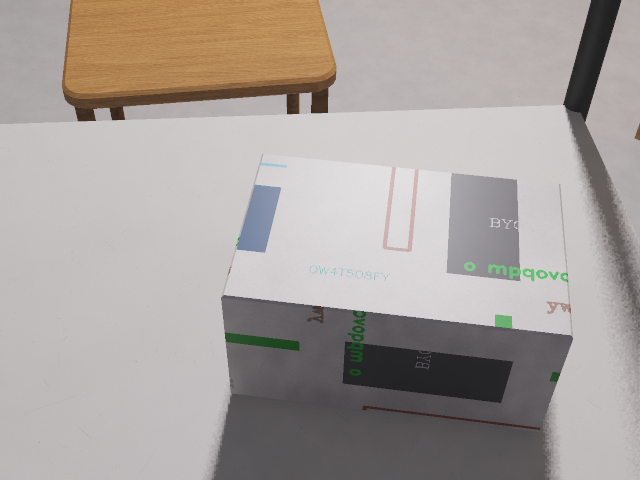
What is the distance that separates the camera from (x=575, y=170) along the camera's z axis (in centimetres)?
43.6

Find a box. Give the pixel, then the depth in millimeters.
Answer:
(399, 292), 299 millimeters

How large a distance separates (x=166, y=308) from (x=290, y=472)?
0.10 meters

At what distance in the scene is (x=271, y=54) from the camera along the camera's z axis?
1419mm

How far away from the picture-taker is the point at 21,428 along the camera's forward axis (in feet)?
1.07

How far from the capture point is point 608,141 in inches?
78.75

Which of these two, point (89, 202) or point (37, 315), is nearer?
point (37, 315)

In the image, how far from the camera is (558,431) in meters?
0.33

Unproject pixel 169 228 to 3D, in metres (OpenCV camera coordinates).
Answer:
(-0.070, -0.005, 0.403)

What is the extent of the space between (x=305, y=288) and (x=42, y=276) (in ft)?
0.47

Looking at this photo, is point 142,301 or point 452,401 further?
point 142,301

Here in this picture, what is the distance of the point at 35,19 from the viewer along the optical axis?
7.630 ft

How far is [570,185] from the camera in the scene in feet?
1.40

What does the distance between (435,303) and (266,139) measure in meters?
0.18

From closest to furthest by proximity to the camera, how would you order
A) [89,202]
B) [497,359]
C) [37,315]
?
[497,359]
[37,315]
[89,202]

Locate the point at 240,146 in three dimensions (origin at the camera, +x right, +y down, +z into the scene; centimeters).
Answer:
(-4.1, -4.8, 44.5)

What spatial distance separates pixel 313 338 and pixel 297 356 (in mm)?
13

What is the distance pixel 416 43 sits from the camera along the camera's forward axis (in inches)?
89.45
